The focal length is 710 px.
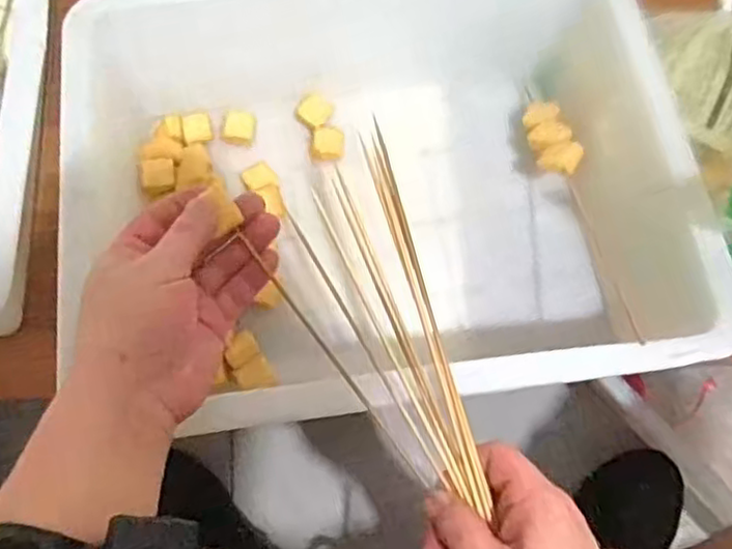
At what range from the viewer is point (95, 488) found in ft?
0.991

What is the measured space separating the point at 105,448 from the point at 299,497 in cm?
49.0

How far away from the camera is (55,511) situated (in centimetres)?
29.1

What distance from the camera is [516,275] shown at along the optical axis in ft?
1.846

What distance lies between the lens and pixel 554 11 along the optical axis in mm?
548

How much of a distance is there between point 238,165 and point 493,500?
13.31 inches

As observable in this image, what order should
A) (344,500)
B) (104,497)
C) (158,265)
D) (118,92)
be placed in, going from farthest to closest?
1. (344,500)
2. (118,92)
3. (158,265)
4. (104,497)

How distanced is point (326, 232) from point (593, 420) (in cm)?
42.3

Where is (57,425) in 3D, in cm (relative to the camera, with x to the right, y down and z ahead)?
(-13.6, 6.6, 30.9)

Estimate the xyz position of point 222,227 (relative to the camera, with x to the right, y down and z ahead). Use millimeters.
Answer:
(-80, -26, 386)

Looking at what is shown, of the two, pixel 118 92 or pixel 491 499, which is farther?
pixel 118 92

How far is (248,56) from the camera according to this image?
0.584 metres

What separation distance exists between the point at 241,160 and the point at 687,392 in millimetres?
539

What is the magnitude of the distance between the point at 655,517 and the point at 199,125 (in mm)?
625

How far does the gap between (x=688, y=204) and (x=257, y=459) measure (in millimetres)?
521

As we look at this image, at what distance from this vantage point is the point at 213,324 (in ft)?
1.277

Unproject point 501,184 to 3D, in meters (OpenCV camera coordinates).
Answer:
(0.112, -0.075, 0.589)

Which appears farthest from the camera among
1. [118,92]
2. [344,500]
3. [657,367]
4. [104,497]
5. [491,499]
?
[344,500]

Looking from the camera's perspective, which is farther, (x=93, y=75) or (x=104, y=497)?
(x=93, y=75)

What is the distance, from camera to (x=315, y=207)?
1.912 ft

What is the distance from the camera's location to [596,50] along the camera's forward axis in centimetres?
53.1

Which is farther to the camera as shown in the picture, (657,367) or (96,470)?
(657,367)

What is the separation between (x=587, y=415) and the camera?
0.821m
